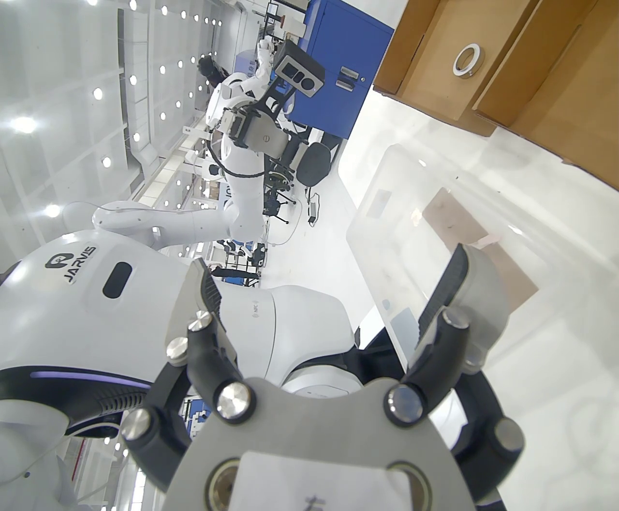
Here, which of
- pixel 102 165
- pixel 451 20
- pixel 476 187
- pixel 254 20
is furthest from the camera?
pixel 254 20

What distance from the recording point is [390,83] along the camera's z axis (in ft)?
1.671

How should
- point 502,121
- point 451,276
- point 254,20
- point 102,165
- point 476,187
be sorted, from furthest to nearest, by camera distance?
point 254,20 → point 102,165 → point 476,187 → point 502,121 → point 451,276

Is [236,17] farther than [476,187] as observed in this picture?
Yes

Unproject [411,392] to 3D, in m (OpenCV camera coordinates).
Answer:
(0.023, 0.038, 0.057)

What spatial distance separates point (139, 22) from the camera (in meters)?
3.373

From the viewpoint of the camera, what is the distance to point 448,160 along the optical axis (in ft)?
1.254

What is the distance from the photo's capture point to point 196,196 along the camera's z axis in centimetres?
523.3

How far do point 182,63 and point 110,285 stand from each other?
672.7 centimetres

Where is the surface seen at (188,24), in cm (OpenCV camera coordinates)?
(-292.3, -471.2, 461.8)

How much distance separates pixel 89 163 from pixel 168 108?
2.409m

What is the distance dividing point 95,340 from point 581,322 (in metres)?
0.548

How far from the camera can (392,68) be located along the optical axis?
1.628 feet

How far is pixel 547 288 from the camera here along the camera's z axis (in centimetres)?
23.8

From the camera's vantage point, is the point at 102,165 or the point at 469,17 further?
the point at 102,165

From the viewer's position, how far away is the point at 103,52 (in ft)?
9.730

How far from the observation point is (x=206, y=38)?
5167 millimetres

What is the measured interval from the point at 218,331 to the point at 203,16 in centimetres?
764.7

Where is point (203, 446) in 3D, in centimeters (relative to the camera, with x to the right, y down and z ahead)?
(-2.8, 4.9, 5.0)

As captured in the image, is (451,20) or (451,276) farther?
(451,20)

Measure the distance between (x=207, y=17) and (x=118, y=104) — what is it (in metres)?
3.281

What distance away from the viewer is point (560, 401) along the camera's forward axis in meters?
0.208

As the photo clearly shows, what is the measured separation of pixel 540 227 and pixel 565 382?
16.0 centimetres
